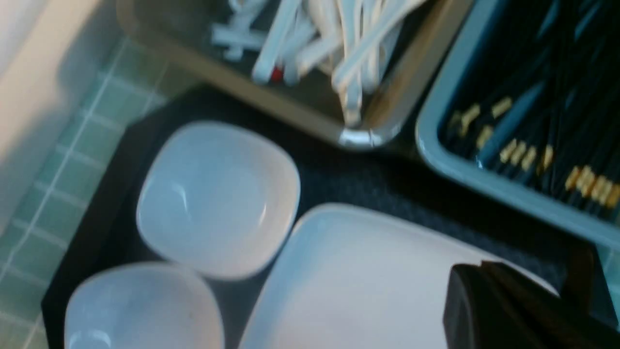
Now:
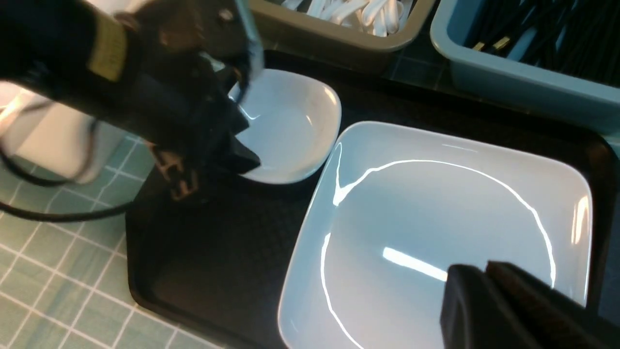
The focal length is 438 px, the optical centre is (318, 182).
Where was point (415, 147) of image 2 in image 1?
[384, 237]
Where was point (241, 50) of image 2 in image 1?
moved
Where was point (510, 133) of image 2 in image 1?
[494, 224]
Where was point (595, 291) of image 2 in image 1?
out of view
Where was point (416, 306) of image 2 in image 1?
out of view
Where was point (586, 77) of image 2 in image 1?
[593, 164]
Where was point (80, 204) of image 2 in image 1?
out of view
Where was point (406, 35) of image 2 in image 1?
[386, 133]
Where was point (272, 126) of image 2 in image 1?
[217, 192]
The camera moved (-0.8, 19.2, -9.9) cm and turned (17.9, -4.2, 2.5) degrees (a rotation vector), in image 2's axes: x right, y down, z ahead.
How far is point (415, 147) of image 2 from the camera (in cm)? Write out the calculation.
Same point in image 1: (384, 237)
Lens distortion: small
With the camera's turn undone = (384, 237) rotated by (-17.9, 4.2, -2.5) degrees = (431, 385)
Parallax in y = 385 − 147 = 238 px
Pixels from centre = 385 − 182 = 203 px
Depth = (focal length × move down − pixels from centre × move ahead) / parallax = (438 × 19.2 − 203 × (-9.9)) / 238 = (8409.6 − (-2009.7)) / 238 = 10419.3 / 238 = 43.8 cm
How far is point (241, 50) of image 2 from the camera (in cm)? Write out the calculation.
Same point in image 1: it moved, so can't triangulate
Depth ≈ 29.1 cm
